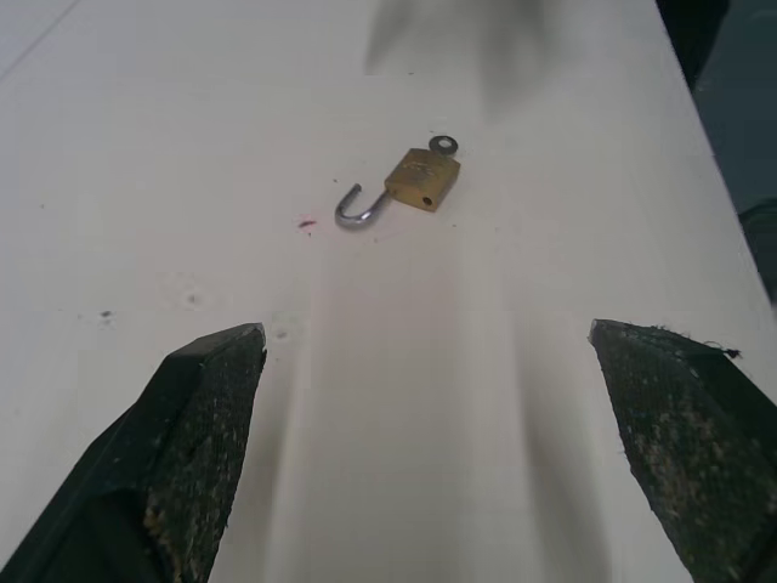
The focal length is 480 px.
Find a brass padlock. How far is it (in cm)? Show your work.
Position in the image: (421, 179)
Endpoints: (347, 228), (454, 160)
Apparent span = √((454 - 347)² + (228 - 160)²) = 127 px
Real span ≈ 5.3 cm
Distance from the camera = focal length · real span / apparent span = 480 · 5.3 / 127 = 20.0 cm
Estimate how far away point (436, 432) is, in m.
0.147
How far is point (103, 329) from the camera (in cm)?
18.1
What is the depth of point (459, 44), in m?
0.267
